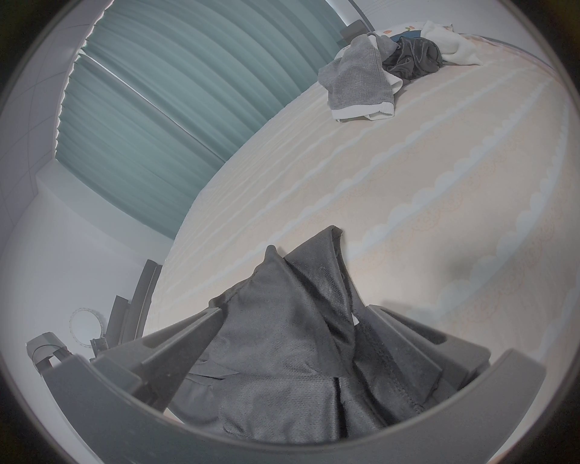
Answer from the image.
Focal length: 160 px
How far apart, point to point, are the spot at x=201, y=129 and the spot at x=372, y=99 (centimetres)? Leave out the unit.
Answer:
157.1
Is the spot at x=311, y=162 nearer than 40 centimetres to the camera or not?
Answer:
yes
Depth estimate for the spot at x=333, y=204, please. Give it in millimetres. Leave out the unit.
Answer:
177
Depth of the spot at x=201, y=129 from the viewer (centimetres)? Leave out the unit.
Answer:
118.0
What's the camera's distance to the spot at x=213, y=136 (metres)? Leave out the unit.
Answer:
1.260
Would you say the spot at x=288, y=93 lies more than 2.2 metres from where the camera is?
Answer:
no
